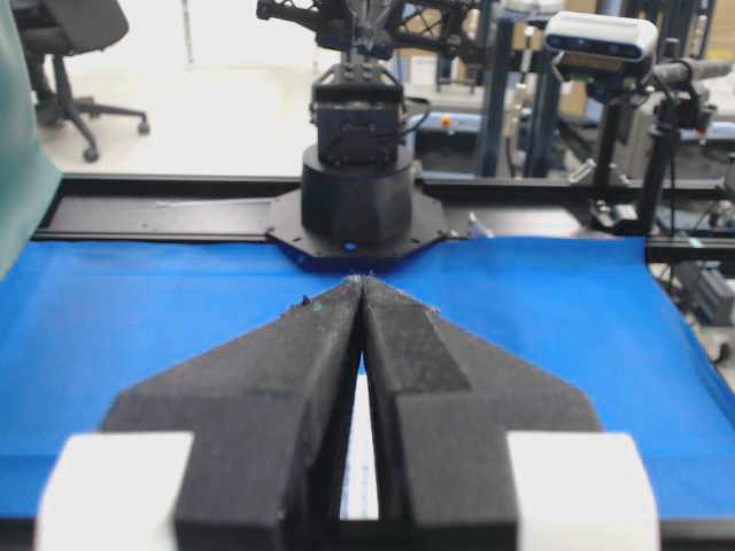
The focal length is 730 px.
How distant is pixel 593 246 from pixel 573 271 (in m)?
0.041

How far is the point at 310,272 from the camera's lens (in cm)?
70.2

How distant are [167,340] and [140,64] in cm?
388.4

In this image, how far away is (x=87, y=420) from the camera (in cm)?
51.8

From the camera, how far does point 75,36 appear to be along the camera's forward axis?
279.9 centimetres

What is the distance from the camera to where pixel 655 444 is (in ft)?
1.661

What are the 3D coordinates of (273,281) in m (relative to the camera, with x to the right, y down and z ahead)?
(-0.076, 0.010, 0.687)

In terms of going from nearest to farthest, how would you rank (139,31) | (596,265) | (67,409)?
(67,409), (596,265), (139,31)

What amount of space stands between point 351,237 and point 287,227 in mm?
74

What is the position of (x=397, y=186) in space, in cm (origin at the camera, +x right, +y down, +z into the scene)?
(4.1, -8.1, 69.4)

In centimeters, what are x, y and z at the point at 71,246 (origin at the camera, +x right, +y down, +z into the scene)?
(-28.8, -2.6, 74.3)

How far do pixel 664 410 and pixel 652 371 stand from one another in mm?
50

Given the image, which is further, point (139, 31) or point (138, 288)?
point (139, 31)

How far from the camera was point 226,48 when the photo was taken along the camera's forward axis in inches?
162.45

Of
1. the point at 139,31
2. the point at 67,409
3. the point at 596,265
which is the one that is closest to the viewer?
the point at 67,409

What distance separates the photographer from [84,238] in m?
0.757

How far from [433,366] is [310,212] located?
0.638 metres

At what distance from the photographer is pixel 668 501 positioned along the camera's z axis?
459 mm

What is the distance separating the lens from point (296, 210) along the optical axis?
2.542ft

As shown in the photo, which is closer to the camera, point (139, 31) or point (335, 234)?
point (335, 234)

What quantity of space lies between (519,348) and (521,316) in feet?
0.173

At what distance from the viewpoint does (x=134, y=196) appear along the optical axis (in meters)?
0.849
